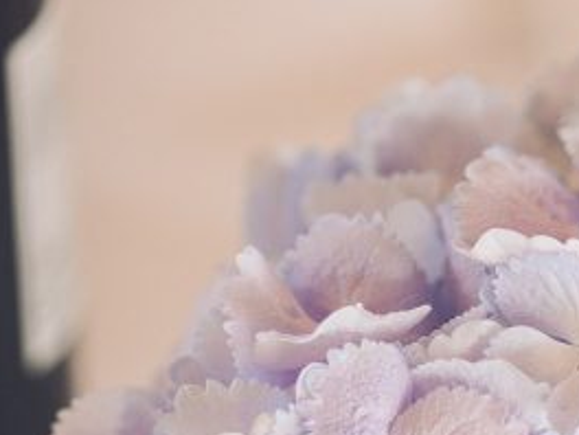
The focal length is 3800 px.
Tell me the distance from the camera to the wine bottle label seen at (42, 201). (in cm)
=> around 66.2 cm
how far apart the lilac hydrangea bloom seen at (566, 427) and the wine bottle label seen at (42, 201)
(in cm)
=> around 18.2 cm
